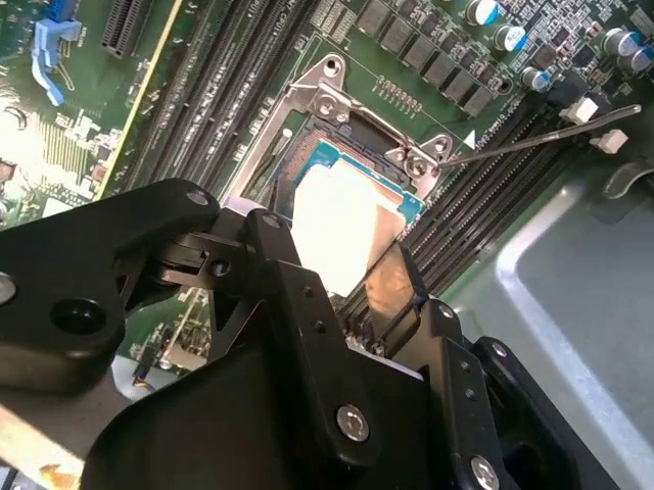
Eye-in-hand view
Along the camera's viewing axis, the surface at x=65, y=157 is 162 mm out.
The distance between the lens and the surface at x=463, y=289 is 211 mm.
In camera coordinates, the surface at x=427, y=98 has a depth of 160 mm.
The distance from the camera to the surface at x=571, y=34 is 150 mm.
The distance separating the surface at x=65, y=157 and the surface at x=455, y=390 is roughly 168 mm.
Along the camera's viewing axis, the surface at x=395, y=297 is 136 mm out.
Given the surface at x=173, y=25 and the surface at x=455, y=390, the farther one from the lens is the surface at x=173, y=25.
